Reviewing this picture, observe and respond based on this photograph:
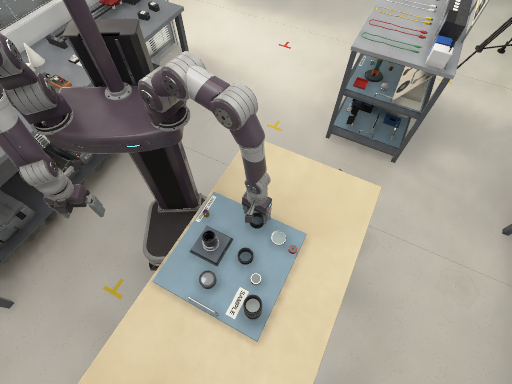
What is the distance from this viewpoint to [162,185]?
1605mm

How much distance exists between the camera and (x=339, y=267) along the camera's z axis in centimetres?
109.0

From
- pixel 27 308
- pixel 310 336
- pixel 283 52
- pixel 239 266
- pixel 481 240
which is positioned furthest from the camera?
pixel 283 52

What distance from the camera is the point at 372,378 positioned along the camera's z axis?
1607 mm

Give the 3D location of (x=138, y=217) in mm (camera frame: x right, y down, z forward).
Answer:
(-832, 181, 2104)

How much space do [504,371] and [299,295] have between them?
1479 mm

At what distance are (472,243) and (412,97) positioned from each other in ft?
3.504

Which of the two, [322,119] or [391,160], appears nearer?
[391,160]

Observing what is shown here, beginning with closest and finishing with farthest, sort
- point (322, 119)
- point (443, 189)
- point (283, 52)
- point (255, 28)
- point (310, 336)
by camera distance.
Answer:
point (310, 336), point (443, 189), point (322, 119), point (283, 52), point (255, 28)

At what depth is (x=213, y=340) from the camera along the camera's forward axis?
965 millimetres

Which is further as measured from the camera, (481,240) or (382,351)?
(481,240)

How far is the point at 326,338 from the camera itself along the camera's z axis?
96.9cm

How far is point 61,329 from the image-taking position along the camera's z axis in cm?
172.8

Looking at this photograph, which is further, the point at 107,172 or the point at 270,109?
the point at 270,109

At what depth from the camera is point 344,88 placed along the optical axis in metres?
2.045

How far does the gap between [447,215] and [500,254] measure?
0.385m

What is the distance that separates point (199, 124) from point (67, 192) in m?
1.875

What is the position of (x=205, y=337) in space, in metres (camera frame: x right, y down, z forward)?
(-0.165, 0.475, 0.969)

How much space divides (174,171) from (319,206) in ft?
2.449

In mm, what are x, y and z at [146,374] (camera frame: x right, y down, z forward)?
(-338, 563, 916)

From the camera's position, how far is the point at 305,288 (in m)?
1.051

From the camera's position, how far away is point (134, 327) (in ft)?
3.229

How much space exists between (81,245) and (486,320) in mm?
2580
